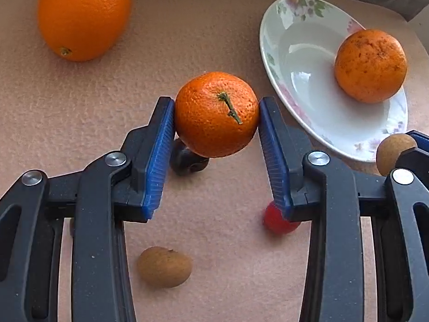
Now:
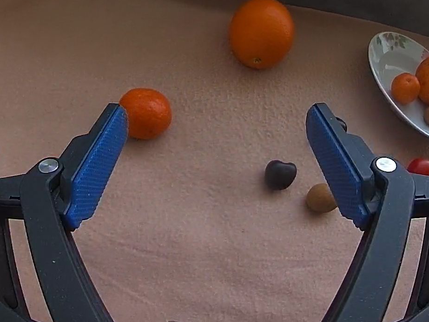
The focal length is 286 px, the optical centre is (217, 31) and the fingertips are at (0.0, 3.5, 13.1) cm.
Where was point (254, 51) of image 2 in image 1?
[58, 38]
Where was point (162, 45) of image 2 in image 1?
out of view
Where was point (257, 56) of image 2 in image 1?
[65, 45]
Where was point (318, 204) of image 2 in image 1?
[154, 277]
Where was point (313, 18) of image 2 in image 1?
out of view
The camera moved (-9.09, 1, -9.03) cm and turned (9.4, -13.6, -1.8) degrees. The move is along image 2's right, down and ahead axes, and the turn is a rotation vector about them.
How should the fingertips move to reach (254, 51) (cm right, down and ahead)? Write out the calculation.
In image 1: (58, 38)
Lens distortion: too large to triangulate
Depth ≈ 26.0 cm
Right of the camera = (x - centre x) × depth / focal length = (254 - 217) × 26.0 / 286 = 3.4 cm
Down from the camera = (y - centre y) × depth / focal length = (51 - 31) × 26.0 / 286 = 1.8 cm
From the fingertips = (right, down, depth) - fingertips = (3.4, 1.8, 26.0) - (0.0, 3.5, 13.1) = (3.4, -1.7, 12.9) cm
Would the fingertips close on that exact spot? no
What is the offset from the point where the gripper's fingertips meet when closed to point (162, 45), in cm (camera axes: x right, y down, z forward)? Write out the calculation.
In image 1: out of view, so can't triangulate
Depth ≈ 27.6 cm
Right of the camera = (x - centre x) × depth / focal length = (162 - 217) × 27.6 / 286 = -5.3 cm
Down from the camera = (y - centre y) × depth / focal length = (45 - 31) × 27.6 / 286 = 1.4 cm
From the fingertips = (right, down, depth) - fingertips = (-5.3, 1.4, 27.6) - (0.0, 3.5, 13.1) = (-5.3, -2.1, 14.5) cm
Would the fingertips close on that exact spot? no
